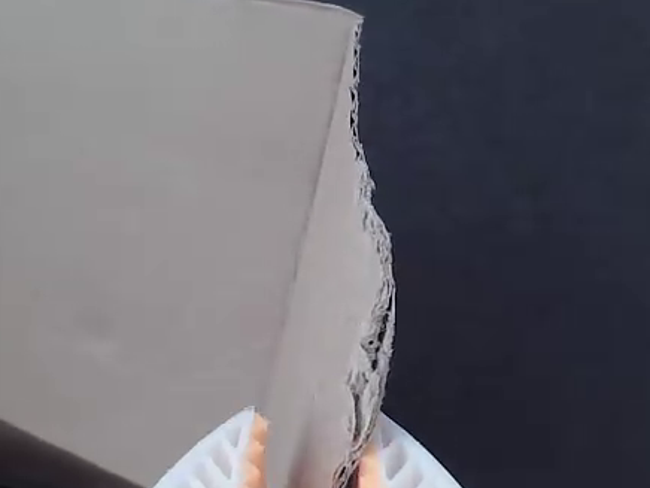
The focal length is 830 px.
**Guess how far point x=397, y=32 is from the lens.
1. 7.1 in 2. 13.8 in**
2. 13.8 in

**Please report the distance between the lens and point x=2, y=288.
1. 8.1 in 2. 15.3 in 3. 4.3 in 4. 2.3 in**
1. 8.1 in

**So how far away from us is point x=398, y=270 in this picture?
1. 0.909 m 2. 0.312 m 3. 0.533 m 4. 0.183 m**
2. 0.312 m

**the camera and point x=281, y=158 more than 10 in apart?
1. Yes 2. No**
2. No

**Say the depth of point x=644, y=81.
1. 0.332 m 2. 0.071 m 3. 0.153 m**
1. 0.332 m

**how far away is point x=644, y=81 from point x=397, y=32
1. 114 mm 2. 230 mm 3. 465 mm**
1. 114 mm

